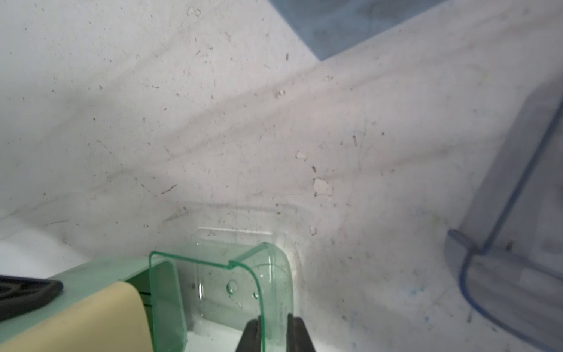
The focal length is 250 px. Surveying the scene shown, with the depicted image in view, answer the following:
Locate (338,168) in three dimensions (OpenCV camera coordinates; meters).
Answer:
(0.024, -0.003, 0.105)

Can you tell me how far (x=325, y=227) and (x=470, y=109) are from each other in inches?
2.55

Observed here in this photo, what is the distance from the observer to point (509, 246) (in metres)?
0.084

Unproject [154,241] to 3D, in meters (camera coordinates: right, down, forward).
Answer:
(-0.079, 0.038, 0.152)

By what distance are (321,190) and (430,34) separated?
0.210 feet

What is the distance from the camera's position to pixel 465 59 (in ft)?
0.286

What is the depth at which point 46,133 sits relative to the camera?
0.629ft

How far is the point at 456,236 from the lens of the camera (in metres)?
0.090

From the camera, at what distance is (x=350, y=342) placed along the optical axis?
107 mm

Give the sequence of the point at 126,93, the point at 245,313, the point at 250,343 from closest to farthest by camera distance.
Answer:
1. the point at 250,343
2. the point at 245,313
3. the point at 126,93

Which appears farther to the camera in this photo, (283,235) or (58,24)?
(58,24)

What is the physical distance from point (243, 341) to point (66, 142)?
0.194 meters

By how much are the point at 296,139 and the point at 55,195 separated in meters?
0.203

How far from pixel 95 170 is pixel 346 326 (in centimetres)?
18.1

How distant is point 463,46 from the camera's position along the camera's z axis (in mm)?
87

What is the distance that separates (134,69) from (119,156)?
2.00 inches

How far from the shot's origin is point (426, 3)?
0.279 ft

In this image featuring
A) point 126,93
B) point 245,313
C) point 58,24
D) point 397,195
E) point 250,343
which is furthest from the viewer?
point 58,24

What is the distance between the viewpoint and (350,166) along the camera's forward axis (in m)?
0.104

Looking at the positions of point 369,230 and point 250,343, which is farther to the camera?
point 369,230

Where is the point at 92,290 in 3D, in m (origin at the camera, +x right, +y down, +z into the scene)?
(-0.076, 0.043, 0.097)

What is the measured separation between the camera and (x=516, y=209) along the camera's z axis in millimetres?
83

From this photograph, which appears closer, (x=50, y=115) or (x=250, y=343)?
(x=250, y=343)
